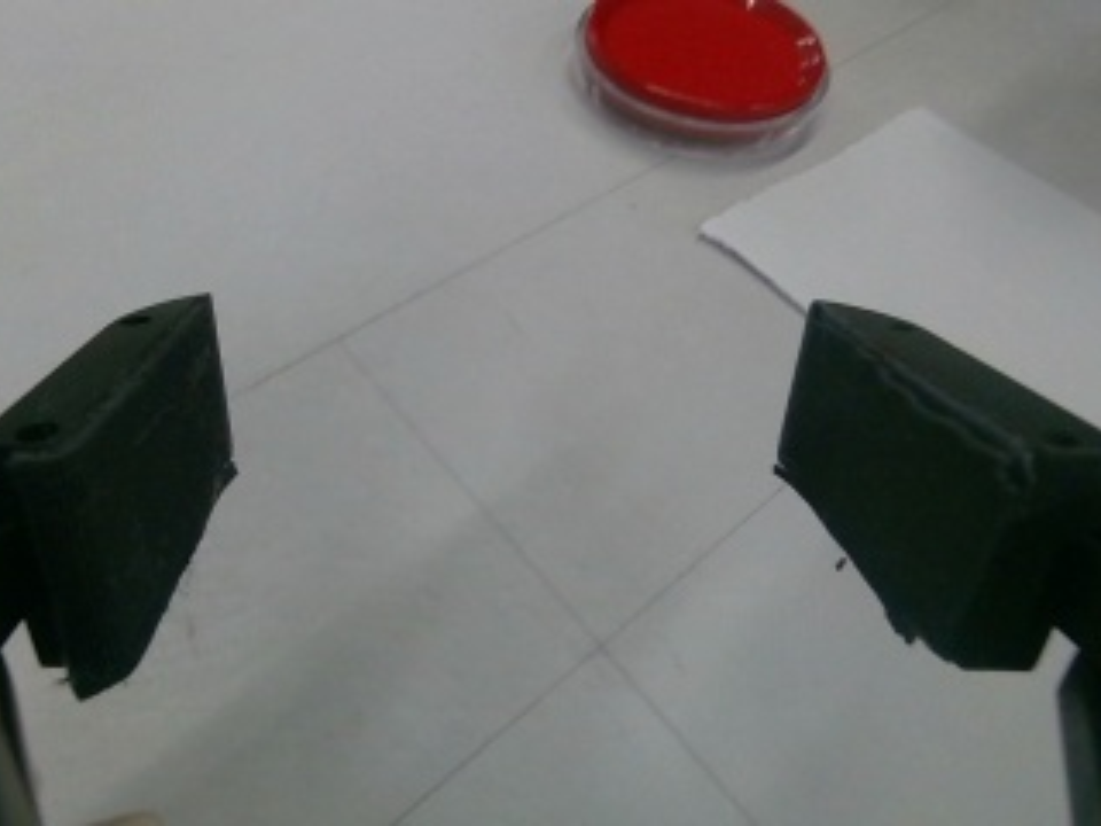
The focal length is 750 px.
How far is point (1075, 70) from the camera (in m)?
0.265
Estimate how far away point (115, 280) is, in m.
0.188
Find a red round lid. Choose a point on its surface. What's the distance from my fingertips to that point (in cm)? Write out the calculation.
Where the fingertips would meet: pixel (490, 381), depth ≈ 10.8 cm
Red round lid: pixel (713, 60), depth ≈ 23.3 cm
Ahead = object depth − fingertip depth = 23.3 − 10.8 = 12.5 cm
Right of the fingertips ≈ 7.6 cm
Down from the fingertips ≈ -10.6 cm
Total distance = √(ahead² + right² + down²) = √(12.5² + 7.6² + (-10.6)²) = 18.1 cm
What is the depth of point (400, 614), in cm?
14.6
